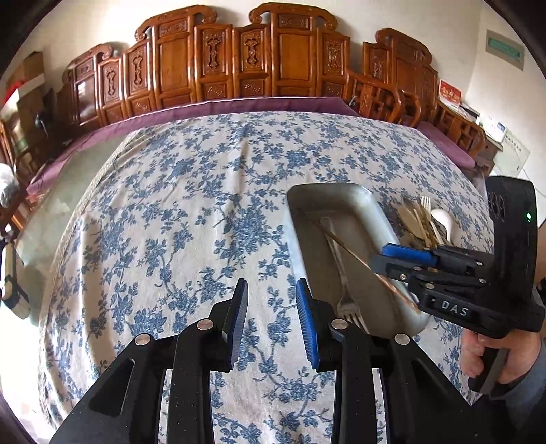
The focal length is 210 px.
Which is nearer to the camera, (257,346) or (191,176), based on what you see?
(257,346)

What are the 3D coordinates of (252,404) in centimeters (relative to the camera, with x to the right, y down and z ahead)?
(-1.9, 16.5, 15.1)

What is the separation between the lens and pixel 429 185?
14.97 inches

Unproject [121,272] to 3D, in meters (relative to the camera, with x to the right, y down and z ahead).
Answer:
(-0.207, 0.055, 0.229)

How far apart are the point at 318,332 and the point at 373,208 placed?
22.3cm

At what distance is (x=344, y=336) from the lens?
0.073 meters

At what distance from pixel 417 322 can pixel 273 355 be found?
158mm

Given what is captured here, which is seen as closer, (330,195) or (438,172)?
(330,195)

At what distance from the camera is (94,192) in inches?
13.04

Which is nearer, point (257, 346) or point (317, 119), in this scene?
point (257, 346)

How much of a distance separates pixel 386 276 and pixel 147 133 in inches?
25.67

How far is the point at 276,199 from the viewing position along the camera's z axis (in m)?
0.320

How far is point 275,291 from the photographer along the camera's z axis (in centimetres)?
22.9

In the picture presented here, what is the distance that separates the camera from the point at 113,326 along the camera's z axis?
18.3cm

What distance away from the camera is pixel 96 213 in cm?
29.0

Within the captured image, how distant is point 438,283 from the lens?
0.368ft

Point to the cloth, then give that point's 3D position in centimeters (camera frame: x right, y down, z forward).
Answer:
[171, 205], at (-16.3, -4.3, 30.6)

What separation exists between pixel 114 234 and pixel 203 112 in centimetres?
83.6
